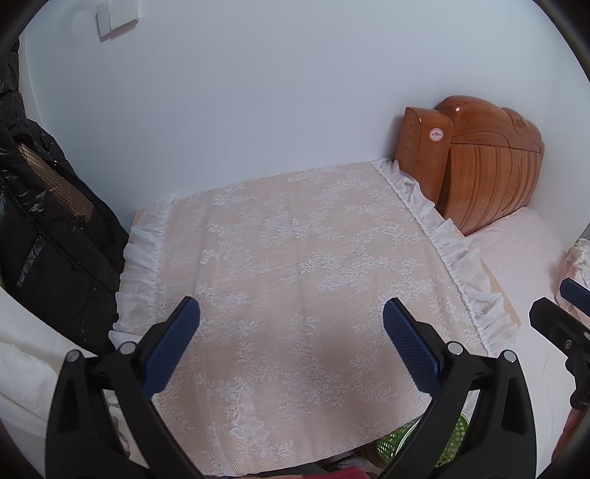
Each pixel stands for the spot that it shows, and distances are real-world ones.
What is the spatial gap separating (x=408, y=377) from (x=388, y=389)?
3.5 centimetres

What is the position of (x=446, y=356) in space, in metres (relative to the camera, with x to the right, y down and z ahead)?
(0.056, 0.042, 0.060)

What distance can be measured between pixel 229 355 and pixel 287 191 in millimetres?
371

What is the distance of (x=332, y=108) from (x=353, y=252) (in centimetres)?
34.3

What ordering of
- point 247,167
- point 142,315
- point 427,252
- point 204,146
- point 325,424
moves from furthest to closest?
point 247,167
point 204,146
point 427,252
point 142,315
point 325,424

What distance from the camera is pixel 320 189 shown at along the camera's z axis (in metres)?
0.523

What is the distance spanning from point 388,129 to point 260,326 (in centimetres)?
58.5

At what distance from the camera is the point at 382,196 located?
0.504 meters

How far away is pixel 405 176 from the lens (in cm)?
53.7

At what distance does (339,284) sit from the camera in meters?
0.362

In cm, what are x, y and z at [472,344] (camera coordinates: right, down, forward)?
(30.2, 17.3, 25.7)

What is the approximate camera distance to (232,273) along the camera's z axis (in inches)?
15.09

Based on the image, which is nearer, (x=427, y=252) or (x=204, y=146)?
(x=427, y=252)

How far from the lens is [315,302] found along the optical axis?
344 mm

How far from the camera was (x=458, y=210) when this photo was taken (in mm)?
607

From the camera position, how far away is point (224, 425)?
0.718ft

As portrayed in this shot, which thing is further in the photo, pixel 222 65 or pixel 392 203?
pixel 392 203

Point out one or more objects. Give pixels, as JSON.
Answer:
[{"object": "black puffer jacket", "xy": [44, 228]}, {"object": "lace-covered table", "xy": [295, 265]}]
